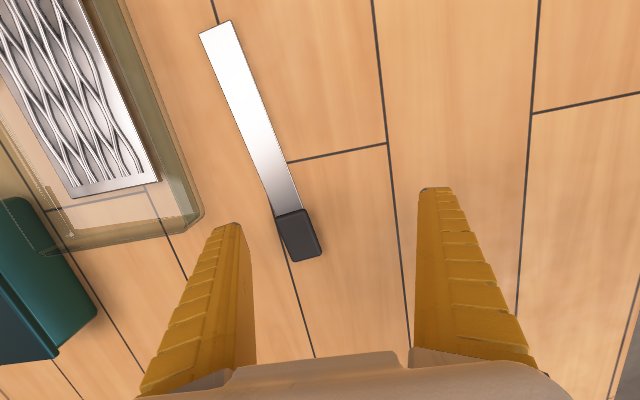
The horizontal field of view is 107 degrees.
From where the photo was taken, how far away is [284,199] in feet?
0.76

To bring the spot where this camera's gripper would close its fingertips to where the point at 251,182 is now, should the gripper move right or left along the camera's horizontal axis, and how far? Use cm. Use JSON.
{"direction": "left", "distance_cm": 7.3}

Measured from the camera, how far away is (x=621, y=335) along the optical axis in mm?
273

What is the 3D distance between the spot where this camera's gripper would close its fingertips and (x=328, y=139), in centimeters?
8.5

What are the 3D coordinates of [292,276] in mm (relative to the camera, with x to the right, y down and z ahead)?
(-31, 85, 265)

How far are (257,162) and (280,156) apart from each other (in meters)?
0.02

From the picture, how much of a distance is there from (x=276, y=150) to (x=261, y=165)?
0.80 inches

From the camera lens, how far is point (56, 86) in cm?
19.9

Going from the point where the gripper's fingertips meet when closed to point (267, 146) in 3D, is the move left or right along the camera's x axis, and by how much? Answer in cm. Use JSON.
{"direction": "left", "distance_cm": 5.4}

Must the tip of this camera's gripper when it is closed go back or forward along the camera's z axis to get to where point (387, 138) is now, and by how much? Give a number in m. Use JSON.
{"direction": "forward", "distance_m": 0.045}

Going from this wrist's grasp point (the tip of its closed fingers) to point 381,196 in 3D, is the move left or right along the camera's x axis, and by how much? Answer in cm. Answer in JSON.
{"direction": "right", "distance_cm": 5.3}

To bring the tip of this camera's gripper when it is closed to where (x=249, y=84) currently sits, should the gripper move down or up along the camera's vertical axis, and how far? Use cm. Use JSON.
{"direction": "up", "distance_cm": 11.3}

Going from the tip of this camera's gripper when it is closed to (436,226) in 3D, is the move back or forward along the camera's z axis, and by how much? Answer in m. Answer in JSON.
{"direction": "back", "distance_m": 0.062}

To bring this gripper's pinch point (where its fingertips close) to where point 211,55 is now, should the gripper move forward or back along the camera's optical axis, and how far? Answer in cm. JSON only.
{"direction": "forward", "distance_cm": 2.6}

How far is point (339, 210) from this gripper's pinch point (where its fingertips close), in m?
0.07

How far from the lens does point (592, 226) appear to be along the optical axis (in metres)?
0.23

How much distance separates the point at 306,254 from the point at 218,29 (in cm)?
20.9

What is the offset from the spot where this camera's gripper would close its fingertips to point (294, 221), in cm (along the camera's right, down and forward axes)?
(-3.2, 0.4, 6.5)

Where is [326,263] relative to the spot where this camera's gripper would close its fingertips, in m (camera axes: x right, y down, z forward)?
(0.000, 0.052, 0.090)

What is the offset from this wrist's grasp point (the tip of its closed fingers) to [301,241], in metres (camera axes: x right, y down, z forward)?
(-0.025, 0.025, 0.072)
